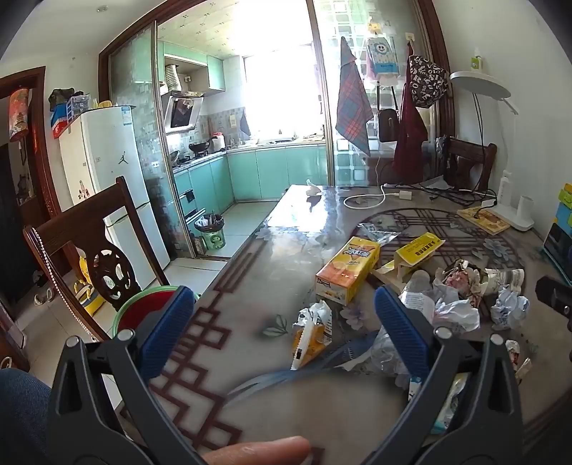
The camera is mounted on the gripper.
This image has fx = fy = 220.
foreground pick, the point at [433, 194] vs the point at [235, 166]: The point at [433, 194].
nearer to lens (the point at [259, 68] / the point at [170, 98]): The point at [170, 98].
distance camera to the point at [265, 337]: 261 mm.
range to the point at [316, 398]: 175 mm.
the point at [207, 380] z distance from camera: 200 mm.
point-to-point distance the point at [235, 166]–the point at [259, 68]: 1632 mm.
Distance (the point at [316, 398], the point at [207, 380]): 128 mm.
